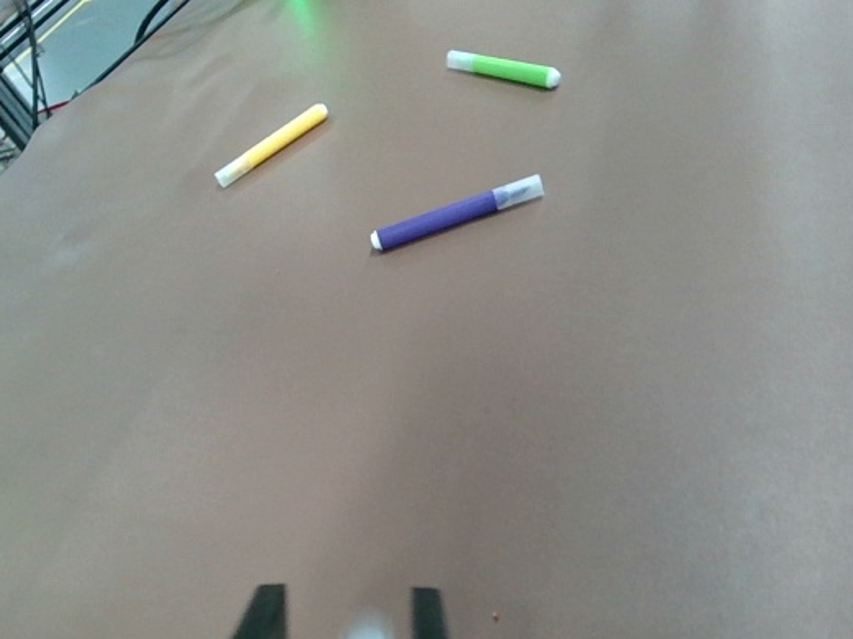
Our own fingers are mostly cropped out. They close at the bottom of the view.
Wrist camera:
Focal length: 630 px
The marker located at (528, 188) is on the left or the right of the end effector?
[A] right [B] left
[A] right
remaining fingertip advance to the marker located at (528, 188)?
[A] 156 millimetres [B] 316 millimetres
[B] 316 millimetres
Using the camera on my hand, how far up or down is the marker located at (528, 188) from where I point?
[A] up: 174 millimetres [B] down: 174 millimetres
[A] up: 174 millimetres
